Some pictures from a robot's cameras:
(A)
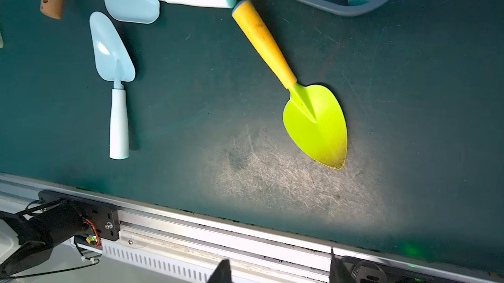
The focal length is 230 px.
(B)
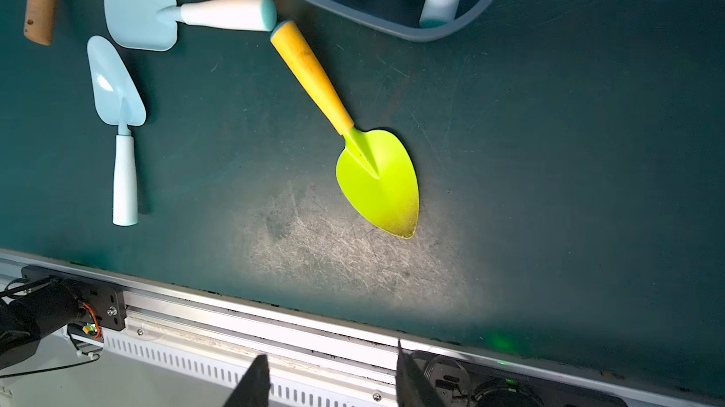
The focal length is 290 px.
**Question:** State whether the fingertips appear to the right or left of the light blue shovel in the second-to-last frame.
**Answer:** right

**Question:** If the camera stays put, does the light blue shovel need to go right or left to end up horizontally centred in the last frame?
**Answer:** right

